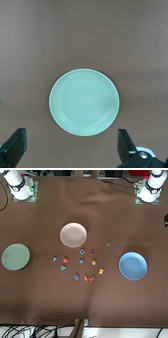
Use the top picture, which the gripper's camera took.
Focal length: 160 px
<question>How far across, left or right, is the green plate near x=83, y=101 from the jaws? In millimeters, please. Roughly is fine. Count right as positive.</question>
<answer>13</answer>
